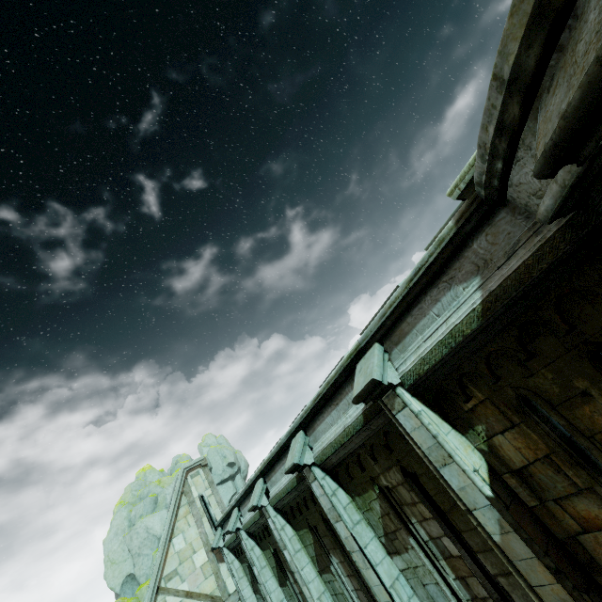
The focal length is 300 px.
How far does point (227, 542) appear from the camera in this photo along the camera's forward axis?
1372 centimetres

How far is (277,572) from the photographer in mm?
10789

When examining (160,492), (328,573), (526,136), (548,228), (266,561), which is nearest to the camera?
(526,136)

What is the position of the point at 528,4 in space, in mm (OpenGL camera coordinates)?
(1282, 1674, -1698)

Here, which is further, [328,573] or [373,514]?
[328,573]

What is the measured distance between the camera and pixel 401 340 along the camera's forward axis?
16.1ft

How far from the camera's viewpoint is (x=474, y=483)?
13.3ft

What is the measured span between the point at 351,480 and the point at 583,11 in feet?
24.3

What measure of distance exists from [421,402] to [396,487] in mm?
2214

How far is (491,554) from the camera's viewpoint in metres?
4.55

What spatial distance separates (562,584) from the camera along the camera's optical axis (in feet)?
11.5

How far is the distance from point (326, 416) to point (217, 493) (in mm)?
13152

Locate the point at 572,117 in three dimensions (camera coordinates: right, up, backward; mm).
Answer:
(1472, 998, -1633)

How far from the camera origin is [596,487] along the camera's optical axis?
3434 mm

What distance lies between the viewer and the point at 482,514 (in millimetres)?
4113

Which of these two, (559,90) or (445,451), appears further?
(445,451)

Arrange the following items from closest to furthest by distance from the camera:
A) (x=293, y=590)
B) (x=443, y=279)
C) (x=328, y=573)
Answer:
(x=443, y=279) → (x=328, y=573) → (x=293, y=590)

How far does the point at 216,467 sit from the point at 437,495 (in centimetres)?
4811

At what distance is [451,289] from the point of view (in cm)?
412

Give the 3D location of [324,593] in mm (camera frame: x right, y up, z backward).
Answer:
(667, -8126, -8375)

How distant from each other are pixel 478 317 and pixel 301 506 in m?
7.76

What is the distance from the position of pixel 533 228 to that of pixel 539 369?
170cm

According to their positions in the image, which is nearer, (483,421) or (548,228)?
(548,228)
